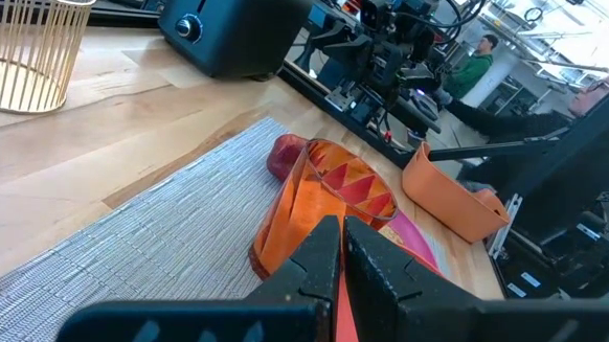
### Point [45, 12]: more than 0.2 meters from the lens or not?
Yes.

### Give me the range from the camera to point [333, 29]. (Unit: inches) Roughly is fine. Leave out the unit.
23

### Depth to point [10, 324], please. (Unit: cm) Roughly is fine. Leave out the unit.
17

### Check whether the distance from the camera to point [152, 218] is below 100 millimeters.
No.

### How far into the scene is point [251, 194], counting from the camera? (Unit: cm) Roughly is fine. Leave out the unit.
37

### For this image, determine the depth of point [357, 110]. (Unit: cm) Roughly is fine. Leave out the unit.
75

